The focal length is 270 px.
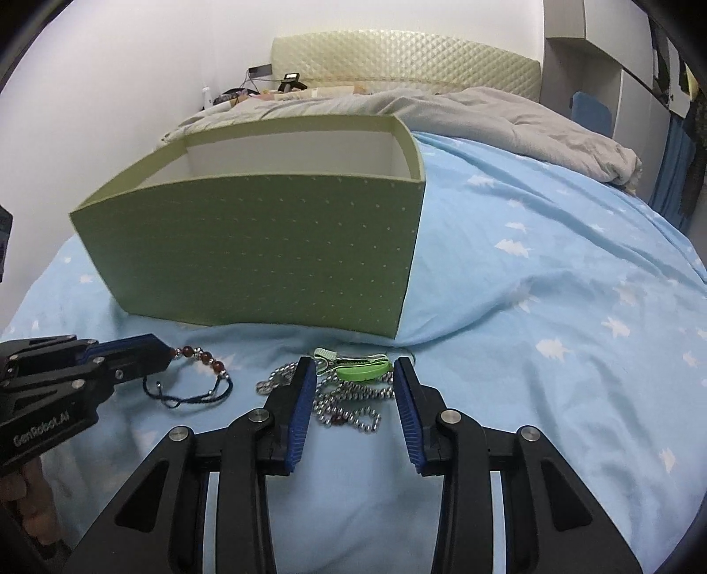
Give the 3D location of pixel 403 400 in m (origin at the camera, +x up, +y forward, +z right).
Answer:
(-0.040, 0.095, 0.020)

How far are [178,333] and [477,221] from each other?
30.2cm

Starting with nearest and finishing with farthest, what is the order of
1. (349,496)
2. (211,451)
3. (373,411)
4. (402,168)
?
(211,451) → (349,496) → (373,411) → (402,168)

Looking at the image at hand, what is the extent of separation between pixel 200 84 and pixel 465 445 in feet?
6.520

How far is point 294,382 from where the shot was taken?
9.8cm

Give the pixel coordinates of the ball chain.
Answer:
(348, 394)

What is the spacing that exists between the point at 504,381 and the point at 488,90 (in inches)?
50.87

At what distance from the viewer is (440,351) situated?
0.522 ft

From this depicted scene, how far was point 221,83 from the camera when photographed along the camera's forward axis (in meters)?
1.305

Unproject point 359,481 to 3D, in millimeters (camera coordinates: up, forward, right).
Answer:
(-88, 106, 4)

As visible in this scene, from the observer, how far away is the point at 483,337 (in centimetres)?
16.3

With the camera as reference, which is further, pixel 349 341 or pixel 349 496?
pixel 349 341

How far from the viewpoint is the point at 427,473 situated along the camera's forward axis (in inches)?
2.58

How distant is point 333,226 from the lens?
0.370 feet

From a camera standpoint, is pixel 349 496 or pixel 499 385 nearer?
pixel 349 496

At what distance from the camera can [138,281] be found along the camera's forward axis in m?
0.150

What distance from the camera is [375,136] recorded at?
0.226 meters

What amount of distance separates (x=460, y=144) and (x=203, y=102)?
1.542m
